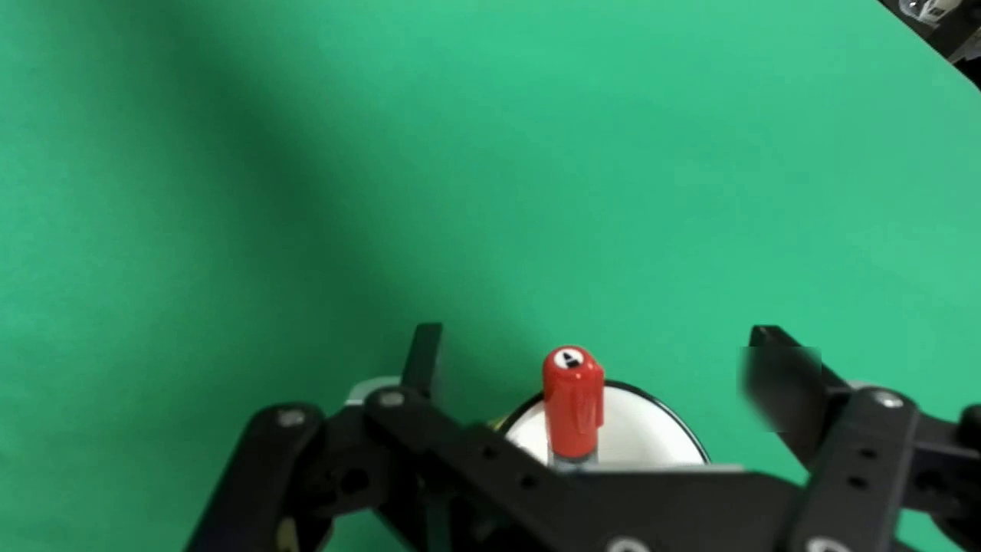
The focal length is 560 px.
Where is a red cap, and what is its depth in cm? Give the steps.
Pixel: (570, 370)
Opposite edges: (544, 402), (602, 402)
Size in pixels = 602 - 544 = 58 px
True size: about 1.8 cm
Distance = focal length * true size / size in pixels = 560 * 1.8 / 58 = 17.4 cm
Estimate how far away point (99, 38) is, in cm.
26.5
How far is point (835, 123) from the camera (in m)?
0.44
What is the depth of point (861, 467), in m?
0.09
